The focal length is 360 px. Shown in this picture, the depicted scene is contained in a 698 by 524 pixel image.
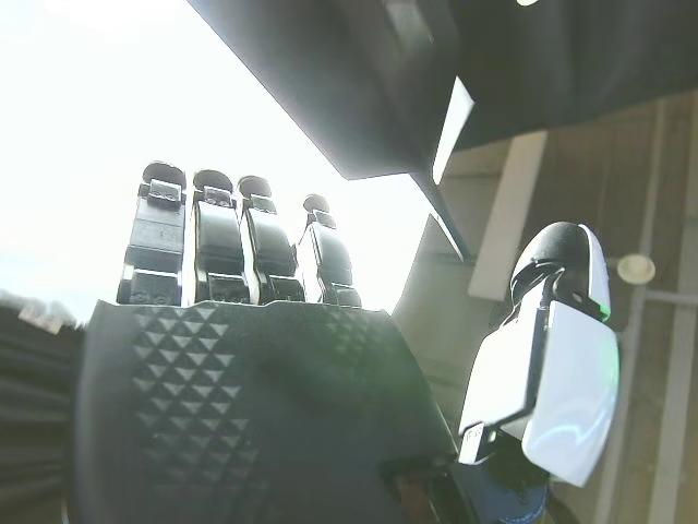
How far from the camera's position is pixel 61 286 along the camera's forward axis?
0.345 metres

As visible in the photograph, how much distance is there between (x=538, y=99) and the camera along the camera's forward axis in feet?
3.384

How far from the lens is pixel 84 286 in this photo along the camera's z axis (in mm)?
361

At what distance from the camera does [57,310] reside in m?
0.349

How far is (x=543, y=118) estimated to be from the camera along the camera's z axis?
108.4 centimetres

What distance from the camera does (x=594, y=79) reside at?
0.951 meters

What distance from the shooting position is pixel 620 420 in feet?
6.584

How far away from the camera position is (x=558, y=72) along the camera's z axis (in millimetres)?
958
